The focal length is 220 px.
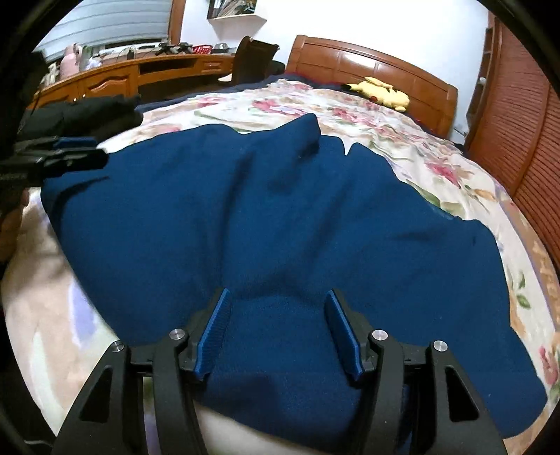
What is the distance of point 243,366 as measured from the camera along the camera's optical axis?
86mm

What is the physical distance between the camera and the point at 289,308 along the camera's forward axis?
0.396 ft

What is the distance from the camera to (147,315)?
0.100 metres

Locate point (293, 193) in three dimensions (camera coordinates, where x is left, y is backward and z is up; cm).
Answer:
(-1.1, -19.0, 4.0)

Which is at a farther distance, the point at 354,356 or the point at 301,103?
the point at 301,103

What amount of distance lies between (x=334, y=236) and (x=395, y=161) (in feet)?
1.164

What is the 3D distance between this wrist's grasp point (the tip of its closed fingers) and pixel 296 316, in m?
0.016

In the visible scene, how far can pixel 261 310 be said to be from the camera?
0.388ft

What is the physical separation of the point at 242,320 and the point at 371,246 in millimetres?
109

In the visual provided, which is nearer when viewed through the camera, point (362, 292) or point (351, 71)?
point (362, 292)

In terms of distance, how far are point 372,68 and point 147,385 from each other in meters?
1.903

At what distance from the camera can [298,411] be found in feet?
0.220

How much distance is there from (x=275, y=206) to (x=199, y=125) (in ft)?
1.064

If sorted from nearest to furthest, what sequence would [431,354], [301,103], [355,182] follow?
1. [431,354]
2. [355,182]
3. [301,103]

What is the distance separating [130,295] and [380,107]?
1.514 m

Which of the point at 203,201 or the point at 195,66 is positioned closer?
the point at 203,201

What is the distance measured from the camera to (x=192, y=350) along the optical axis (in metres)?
0.067

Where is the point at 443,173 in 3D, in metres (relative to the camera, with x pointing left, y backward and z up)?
(-0.419, -0.439, 0.171)

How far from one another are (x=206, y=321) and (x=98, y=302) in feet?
0.263

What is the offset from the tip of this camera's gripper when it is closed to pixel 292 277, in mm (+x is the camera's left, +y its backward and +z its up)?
(-6, -7, 14)

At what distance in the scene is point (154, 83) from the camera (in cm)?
97.0

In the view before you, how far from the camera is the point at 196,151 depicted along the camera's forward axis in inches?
9.21

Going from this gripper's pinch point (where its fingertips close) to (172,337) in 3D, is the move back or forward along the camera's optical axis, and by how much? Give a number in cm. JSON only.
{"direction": "back", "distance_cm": 5.9}

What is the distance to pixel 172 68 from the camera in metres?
1.031

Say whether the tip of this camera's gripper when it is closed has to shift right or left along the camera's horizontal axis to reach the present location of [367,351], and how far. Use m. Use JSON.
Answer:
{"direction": "right", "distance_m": 0.031}

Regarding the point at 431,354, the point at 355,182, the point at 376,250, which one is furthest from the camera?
the point at 355,182

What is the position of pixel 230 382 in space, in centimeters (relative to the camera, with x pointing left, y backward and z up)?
(2.1, -7.7, -5.9)
